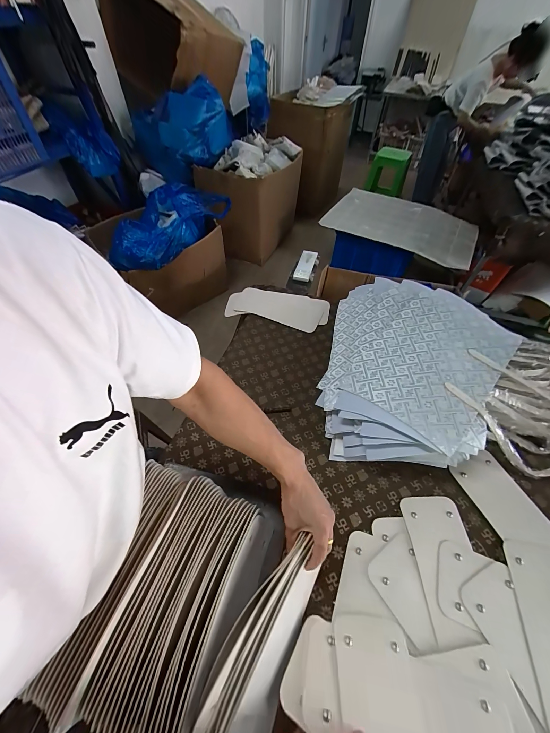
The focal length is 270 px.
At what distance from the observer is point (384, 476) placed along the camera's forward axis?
2.019 ft

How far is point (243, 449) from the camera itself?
1.382 feet

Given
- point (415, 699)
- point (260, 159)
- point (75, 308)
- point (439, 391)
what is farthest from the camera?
point (260, 159)

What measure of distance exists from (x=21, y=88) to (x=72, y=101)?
0.207 m

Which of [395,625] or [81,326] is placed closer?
[81,326]

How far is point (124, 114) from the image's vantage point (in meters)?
1.696

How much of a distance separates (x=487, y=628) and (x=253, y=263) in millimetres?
2296

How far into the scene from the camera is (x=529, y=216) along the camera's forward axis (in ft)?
4.619

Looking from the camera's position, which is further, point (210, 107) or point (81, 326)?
point (210, 107)

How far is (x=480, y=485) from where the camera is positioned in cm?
59.7

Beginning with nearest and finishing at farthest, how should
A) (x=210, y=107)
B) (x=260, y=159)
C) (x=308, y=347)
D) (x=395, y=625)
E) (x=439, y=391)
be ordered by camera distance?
(x=395, y=625) → (x=439, y=391) → (x=308, y=347) → (x=210, y=107) → (x=260, y=159)

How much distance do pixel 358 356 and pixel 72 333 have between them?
0.609 metres

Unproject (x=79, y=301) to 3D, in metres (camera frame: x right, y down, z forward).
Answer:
(-0.149, -0.050, 0.207)

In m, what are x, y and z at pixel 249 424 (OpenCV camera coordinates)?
(-0.038, 0.086, 0.403)

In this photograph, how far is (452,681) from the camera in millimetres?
415

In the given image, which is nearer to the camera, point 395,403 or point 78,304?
point 78,304

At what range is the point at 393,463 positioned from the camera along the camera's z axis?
63.3 centimetres

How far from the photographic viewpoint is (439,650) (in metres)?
0.439

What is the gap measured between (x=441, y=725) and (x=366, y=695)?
107mm

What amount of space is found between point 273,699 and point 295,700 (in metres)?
0.034

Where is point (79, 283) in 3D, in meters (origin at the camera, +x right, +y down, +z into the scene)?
(-0.149, -0.064, 0.208)

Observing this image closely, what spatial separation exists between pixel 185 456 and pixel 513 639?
2.216 ft

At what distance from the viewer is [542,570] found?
1.652 ft
